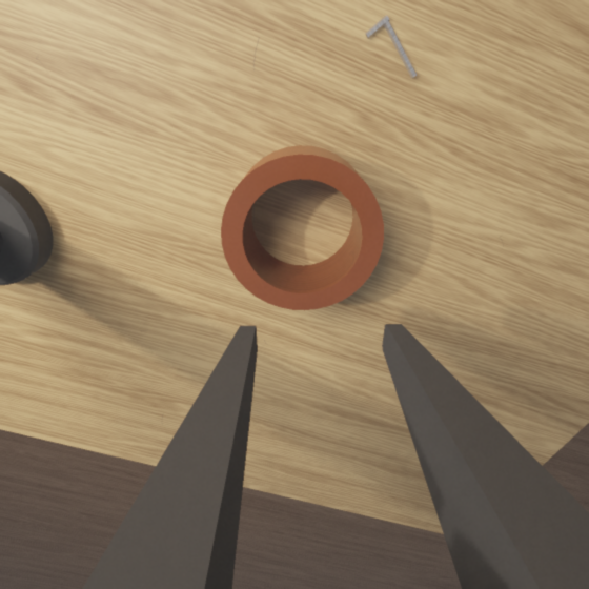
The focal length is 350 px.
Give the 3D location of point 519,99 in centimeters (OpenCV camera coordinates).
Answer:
(14.4, -12.5, 22.7)

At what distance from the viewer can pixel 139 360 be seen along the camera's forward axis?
33.5cm

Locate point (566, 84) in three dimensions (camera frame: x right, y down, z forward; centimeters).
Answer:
(17.1, -13.2, 22.3)

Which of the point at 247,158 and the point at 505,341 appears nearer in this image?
the point at 247,158

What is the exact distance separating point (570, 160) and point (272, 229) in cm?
21.3

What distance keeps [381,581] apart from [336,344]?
2.017 m

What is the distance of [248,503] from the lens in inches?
57.64

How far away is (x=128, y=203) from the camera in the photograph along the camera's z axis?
0.866ft

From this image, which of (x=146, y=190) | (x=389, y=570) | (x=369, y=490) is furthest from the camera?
(x=389, y=570)

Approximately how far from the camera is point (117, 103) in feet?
0.763

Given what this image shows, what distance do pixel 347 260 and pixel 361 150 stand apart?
0.248 ft

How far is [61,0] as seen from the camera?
8.18 inches

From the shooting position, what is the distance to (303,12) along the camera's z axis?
0.208 metres

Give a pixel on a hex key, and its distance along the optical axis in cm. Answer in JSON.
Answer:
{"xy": [394, 41], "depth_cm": 21.1}

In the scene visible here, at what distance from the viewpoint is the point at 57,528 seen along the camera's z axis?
1.581 meters

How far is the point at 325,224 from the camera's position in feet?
0.882

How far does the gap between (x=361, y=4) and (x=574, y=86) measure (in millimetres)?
144

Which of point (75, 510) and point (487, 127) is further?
point (75, 510)
